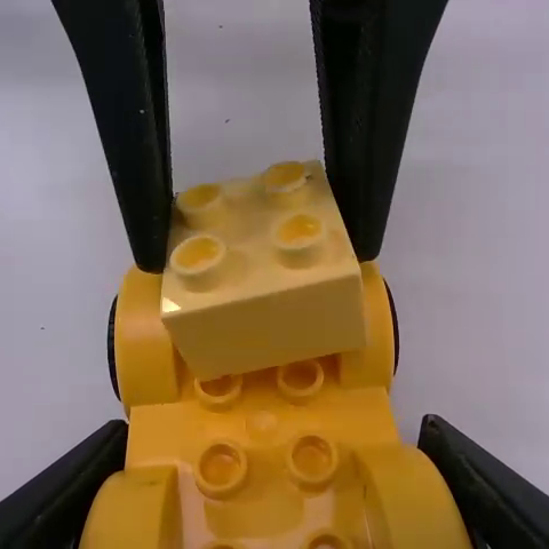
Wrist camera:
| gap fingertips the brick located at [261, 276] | 4.1 cm |
